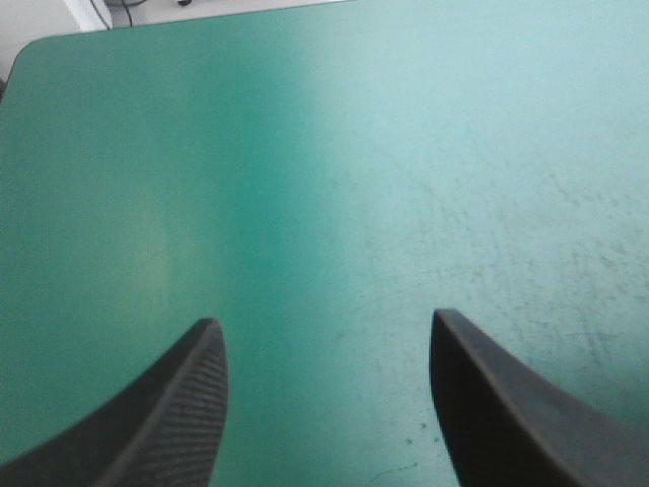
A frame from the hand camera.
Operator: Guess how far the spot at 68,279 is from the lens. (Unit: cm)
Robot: Depth: 40.4 cm.
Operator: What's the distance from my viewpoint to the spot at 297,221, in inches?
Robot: Estimated at 16.2 in.
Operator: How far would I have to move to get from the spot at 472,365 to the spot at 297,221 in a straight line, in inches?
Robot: Roughly 12.8 in.
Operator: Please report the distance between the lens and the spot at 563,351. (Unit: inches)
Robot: It's roughly 13.4 in from the lens.
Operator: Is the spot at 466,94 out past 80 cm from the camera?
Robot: no
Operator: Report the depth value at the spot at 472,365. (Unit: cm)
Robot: About 9.0 cm.
